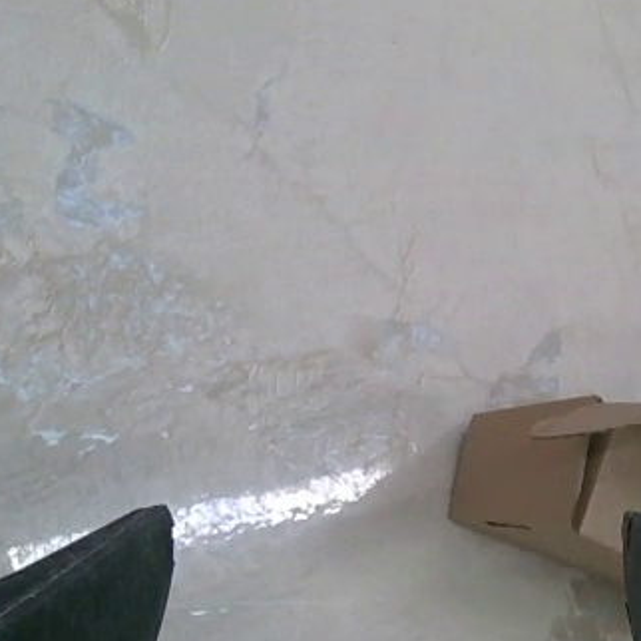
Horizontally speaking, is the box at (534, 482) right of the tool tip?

Yes

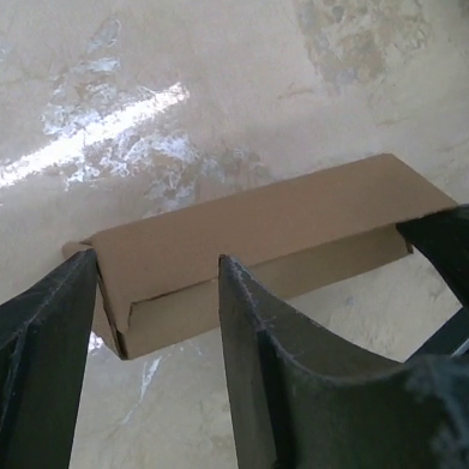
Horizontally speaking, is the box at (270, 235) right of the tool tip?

Yes

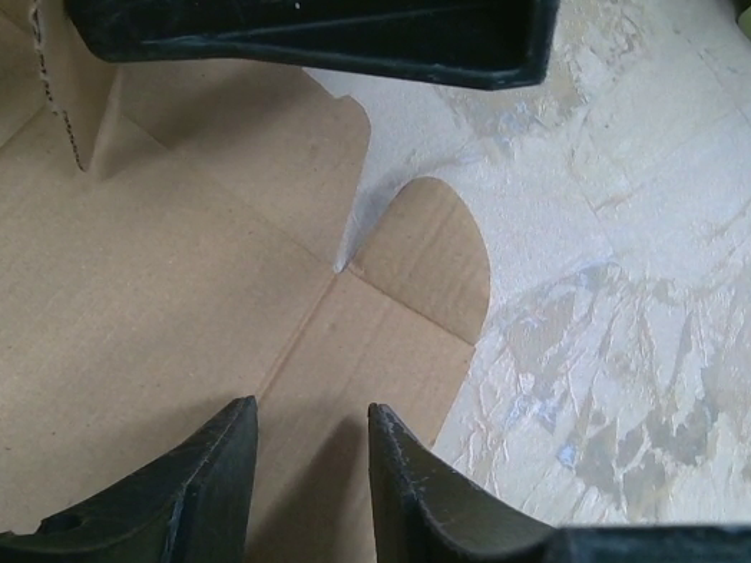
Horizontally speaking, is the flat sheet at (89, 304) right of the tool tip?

No

